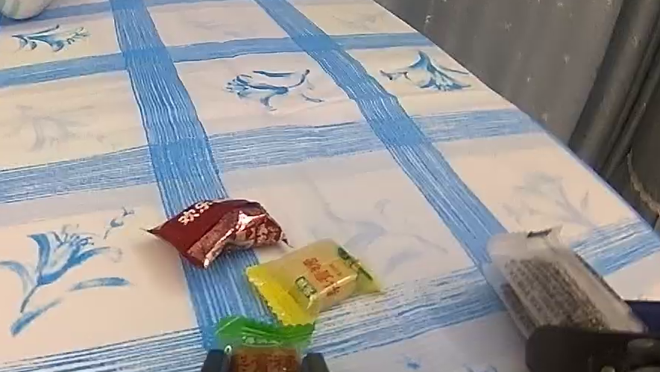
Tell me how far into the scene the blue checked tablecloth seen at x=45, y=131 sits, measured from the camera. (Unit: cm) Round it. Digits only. 27
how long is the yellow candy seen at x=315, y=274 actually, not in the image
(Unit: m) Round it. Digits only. 0.04
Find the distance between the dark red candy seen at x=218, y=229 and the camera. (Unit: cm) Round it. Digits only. 21
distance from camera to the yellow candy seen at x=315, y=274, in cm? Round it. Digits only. 20
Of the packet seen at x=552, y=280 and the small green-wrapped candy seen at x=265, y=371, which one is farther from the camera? packet
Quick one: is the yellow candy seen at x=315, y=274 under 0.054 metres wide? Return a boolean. true
